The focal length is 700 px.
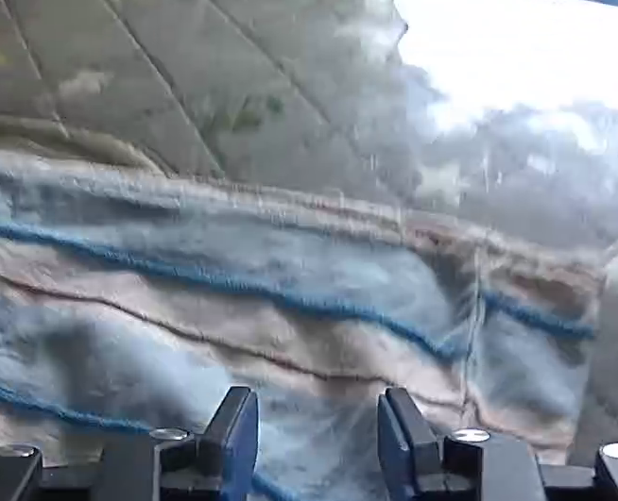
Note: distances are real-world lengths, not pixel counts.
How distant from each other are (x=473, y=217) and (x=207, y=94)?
0.438 feet

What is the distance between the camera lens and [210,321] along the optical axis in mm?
211

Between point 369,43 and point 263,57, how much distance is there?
0.174ft

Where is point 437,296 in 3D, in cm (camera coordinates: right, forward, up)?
(3.9, 21.3, -1.4)

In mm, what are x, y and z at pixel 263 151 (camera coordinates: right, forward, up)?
(-18, 273, 39)

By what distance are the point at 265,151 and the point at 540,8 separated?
0.662 ft

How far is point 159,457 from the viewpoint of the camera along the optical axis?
95 mm

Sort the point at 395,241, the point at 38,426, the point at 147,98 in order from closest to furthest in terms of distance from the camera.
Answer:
the point at 38,426 < the point at 395,241 < the point at 147,98

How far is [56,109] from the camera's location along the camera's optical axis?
30.2 centimetres

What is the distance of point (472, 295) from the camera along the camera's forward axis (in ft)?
0.697

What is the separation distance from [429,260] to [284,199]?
0.058 meters

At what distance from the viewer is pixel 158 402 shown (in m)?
0.190

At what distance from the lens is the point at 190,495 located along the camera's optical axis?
3.70 inches

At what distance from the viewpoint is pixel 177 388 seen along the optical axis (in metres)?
0.193

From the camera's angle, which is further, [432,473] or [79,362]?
[79,362]

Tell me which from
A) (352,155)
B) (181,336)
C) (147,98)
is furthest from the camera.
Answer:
(147,98)

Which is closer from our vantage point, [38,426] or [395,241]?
[38,426]

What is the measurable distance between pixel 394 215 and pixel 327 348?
0.062 m

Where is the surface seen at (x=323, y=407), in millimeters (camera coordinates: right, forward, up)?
(4, 187, -42)

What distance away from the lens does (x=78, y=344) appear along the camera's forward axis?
0.206m

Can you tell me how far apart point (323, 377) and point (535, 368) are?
2.40 inches

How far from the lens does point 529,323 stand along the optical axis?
0.675ft

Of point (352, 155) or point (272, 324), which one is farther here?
point (352, 155)
